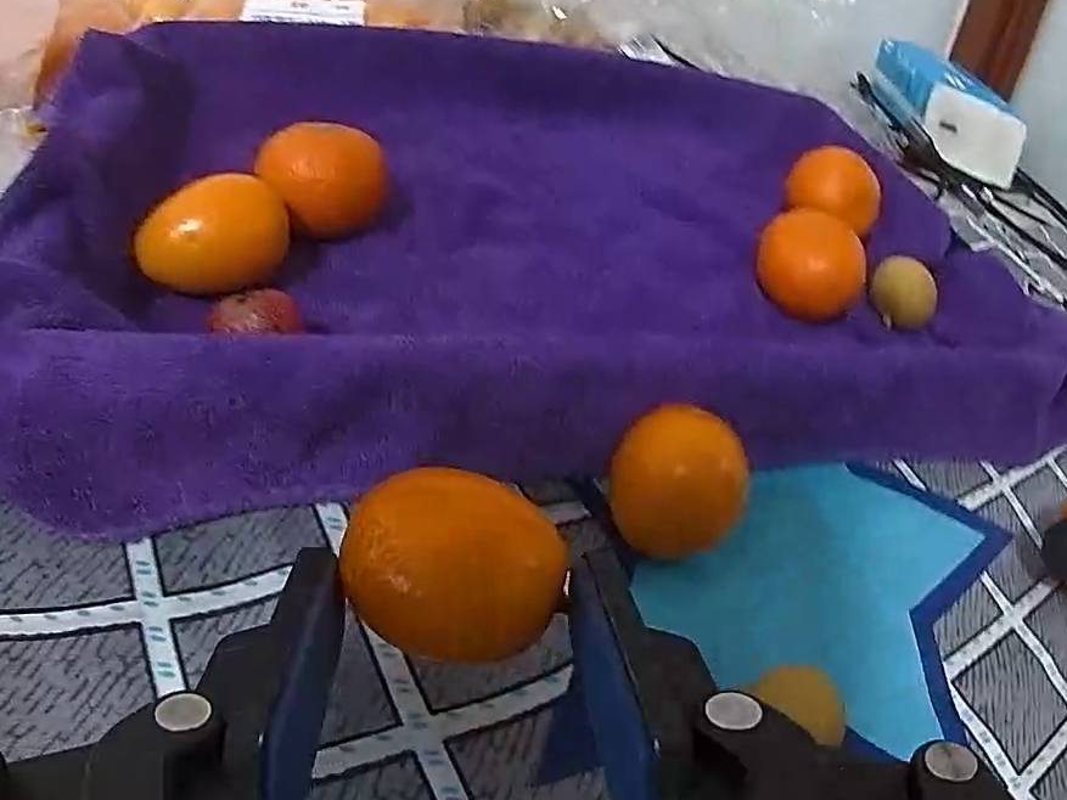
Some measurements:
Query: Looking from the camera, where would a wedge on the small dark reddish fruit at (260, 311) stop it from drifting sideways into the smooth orange fruit at (450, 564), left or right?
Result: right
Query: If the image is rotated 180 degrees, which side of the small dark reddish fruit at (260, 311) does the smooth orange fruit at (450, 564) end up on: right or left?
Result: left
Query: To bring the camera into contact with one of the small dark reddish fruit at (260, 311) or the smooth orange fruit at (450, 564), which needs more travel?
Result: the small dark reddish fruit
Query: Is it false that the smooth orange fruit at (450, 564) is closer to the camera than the small dark reddish fruit at (260, 311)?
Result: no
